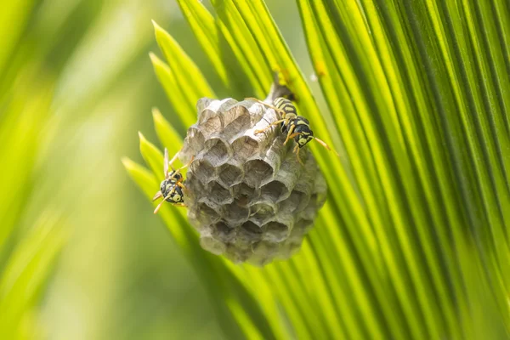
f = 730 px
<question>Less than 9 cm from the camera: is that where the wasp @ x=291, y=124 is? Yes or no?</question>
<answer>no</answer>
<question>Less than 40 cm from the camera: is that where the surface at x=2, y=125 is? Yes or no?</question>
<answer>yes</answer>
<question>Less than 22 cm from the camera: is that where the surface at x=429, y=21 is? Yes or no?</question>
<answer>yes</answer>
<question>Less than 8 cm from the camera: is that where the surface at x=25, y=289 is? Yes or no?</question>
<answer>no</answer>
